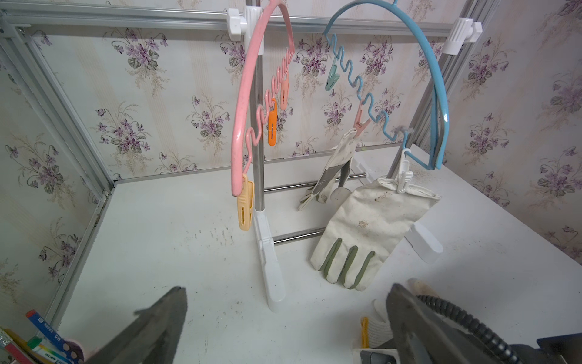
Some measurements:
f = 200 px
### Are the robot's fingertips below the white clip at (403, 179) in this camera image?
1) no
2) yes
2

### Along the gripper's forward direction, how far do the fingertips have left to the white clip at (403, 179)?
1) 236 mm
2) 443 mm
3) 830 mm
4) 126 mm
1

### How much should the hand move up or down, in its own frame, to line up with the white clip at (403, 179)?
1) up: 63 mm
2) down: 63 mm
2

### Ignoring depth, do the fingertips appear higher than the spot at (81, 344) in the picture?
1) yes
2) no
1

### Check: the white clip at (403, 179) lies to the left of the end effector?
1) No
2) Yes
1

